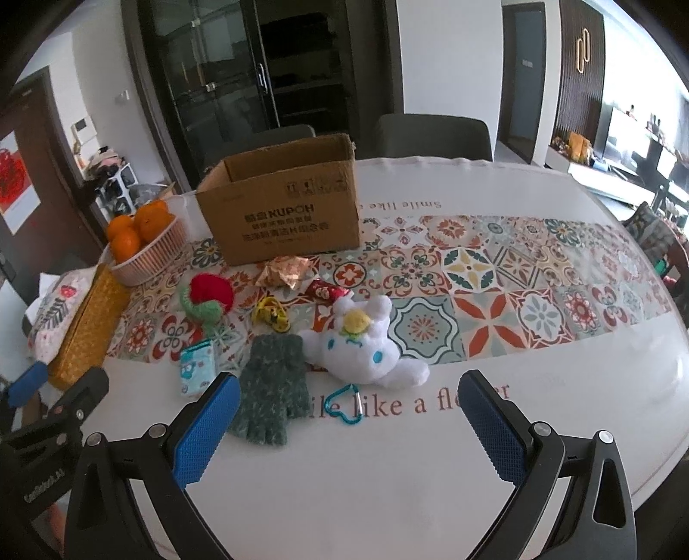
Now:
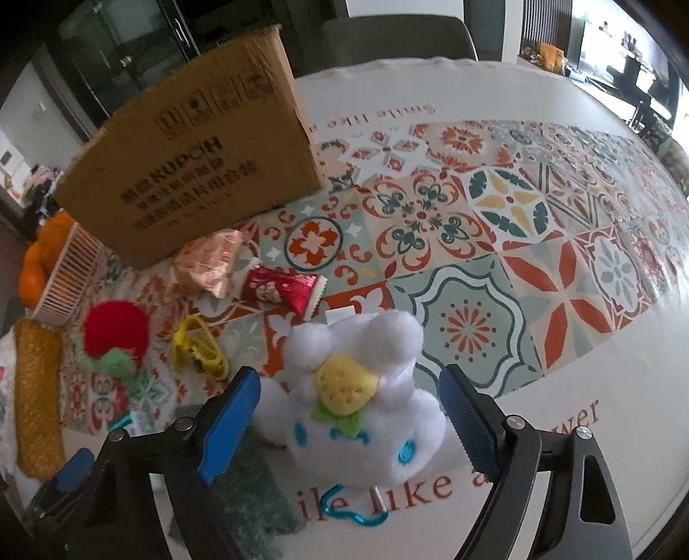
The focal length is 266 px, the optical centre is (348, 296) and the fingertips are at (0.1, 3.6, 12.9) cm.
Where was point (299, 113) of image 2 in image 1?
[356, 202]
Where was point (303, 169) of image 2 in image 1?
[352, 233]
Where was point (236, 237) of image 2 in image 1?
[306, 262]
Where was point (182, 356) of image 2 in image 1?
[261, 315]
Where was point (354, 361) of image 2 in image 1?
[362, 311]
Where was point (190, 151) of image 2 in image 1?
[296, 207]
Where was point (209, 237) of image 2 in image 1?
[292, 257]
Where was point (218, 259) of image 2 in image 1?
[295, 270]
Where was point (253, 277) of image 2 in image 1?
[315, 283]
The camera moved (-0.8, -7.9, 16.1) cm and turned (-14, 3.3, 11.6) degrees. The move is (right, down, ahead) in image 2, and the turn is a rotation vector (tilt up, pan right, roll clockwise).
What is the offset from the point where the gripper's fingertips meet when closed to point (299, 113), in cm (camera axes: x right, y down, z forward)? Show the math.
Same point in image 1: (356, 202)
Lens distortion: too large to triangulate
Estimated depth ≈ 15.8 cm
Right of the camera ≈ -3.5 cm
Down from the camera ≈ -13.4 cm
From the fingertips = (right, down, depth) - fingertips = (-3.5, -13.4, 15.8) - (0.1, 3.6, 12.9) = (-3.6, -17.0, 2.9) cm
Between the fingers? no
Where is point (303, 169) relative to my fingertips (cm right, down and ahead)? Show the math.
Same point in image 1: (352, 233)
Lens distortion: too large to triangulate
Estimated depth ≈ 20.4 cm
Right of the camera ≈ -3.8 cm
Down from the camera ≈ -10.7 cm
From the fingertips = (right, down, depth) - fingertips = (-3.8, -10.7, 20.4) - (0.1, 3.6, 12.9) = (-3.9, -14.3, 7.5) cm
Between the fingers? no
